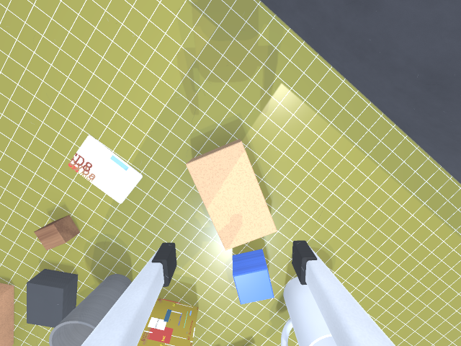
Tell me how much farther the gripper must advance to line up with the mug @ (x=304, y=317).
~0.102m.

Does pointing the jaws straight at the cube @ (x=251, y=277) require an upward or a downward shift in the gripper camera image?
Down.

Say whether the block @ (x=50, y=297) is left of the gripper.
Yes.

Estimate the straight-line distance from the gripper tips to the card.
~0.236m.

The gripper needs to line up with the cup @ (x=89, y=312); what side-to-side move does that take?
0.167m left.

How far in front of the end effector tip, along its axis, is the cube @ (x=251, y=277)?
~0.119m.

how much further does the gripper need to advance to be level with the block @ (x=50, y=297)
~0.134m.

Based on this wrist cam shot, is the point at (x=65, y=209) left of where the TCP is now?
Yes.

